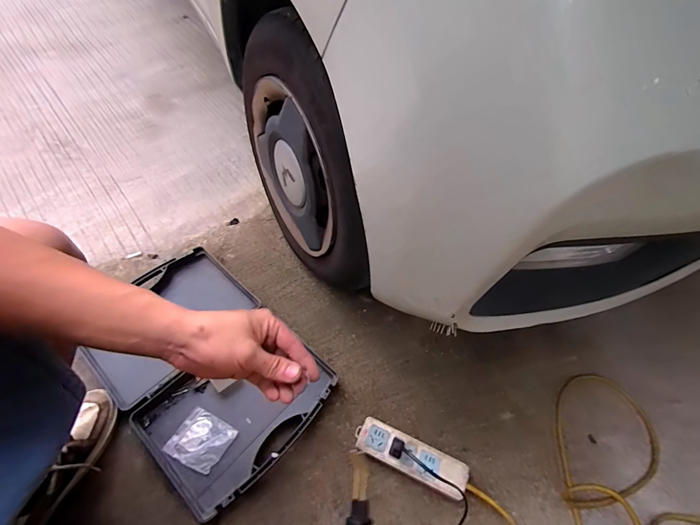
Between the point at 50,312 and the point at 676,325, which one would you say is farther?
the point at 676,325

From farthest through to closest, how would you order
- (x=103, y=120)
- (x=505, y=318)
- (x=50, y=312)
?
1. (x=103, y=120)
2. (x=505, y=318)
3. (x=50, y=312)

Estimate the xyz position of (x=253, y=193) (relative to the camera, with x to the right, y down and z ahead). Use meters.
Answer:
(-0.283, -0.202, 0.990)

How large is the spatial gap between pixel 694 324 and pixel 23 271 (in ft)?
4.054

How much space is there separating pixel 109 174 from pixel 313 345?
79.2 cm

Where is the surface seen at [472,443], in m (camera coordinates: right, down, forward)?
(0.223, 0.329, 0.613)

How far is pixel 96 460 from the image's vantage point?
537 mm

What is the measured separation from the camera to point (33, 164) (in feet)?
3.144

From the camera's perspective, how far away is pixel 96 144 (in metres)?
1.038

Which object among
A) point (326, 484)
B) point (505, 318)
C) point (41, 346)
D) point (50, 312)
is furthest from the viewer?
point (326, 484)

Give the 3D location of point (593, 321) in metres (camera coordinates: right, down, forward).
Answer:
(0.559, 0.136, 0.776)

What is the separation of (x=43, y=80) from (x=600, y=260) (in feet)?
5.599

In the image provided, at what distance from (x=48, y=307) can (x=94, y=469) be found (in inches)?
16.50

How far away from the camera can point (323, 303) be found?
0.766 metres

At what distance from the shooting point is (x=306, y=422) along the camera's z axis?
58.1 cm

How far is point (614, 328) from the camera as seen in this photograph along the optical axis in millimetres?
780

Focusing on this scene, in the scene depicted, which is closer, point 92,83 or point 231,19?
point 231,19

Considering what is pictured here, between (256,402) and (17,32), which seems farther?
(17,32)

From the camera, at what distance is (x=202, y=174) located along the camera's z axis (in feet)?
3.348

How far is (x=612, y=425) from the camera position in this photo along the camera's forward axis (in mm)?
644

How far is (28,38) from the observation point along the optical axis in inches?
52.04

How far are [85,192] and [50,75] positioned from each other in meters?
0.644

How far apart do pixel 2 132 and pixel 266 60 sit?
39.07 inches
